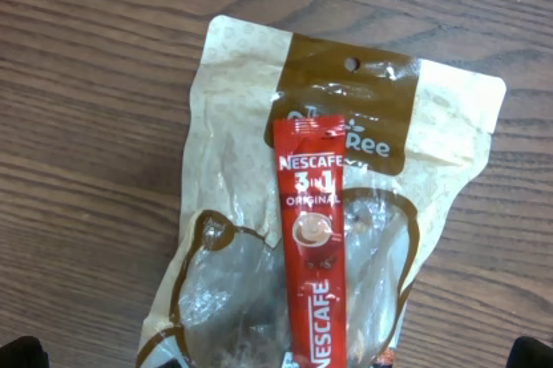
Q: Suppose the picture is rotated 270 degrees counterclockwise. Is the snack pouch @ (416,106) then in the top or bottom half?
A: Bottom.
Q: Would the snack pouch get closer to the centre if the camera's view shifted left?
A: No.
